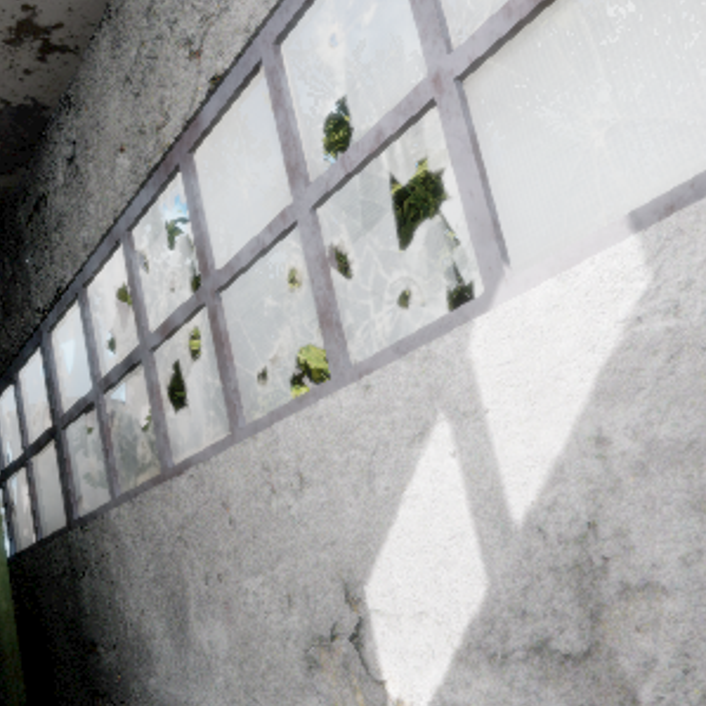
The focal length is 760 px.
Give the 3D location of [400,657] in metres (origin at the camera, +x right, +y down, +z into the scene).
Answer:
(0.27, 1.72, 4.08)

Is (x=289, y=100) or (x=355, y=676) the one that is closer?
(x=355, y=676)

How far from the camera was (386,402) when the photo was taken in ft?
13.7

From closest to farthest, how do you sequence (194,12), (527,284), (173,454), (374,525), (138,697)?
(527,284), (374,525), (194,12), (173,454), (138,697)

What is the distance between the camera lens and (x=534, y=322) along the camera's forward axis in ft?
11.2

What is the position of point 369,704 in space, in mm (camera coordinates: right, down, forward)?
(99, 2100, 4285)

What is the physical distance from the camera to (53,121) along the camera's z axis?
8.44 m

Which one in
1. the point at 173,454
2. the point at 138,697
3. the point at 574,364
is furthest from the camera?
the point at 138,697

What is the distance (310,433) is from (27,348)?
616cm

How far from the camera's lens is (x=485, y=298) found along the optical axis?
12.1 ft

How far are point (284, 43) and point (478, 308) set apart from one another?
254cm

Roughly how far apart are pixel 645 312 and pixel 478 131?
138 centimetres

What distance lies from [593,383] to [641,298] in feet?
1.30

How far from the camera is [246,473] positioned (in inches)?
211

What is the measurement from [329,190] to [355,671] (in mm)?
2909

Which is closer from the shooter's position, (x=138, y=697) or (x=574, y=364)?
(x=574, y=364)

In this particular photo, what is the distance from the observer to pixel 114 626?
739 cm

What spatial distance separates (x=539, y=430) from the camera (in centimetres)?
338

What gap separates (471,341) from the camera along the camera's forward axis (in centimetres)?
371

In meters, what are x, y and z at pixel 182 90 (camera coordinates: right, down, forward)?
(-1.30, -1.97, 6.06)

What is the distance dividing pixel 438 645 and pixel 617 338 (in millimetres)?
1884

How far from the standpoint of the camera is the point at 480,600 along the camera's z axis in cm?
363

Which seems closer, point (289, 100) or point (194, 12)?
point (289, 100)
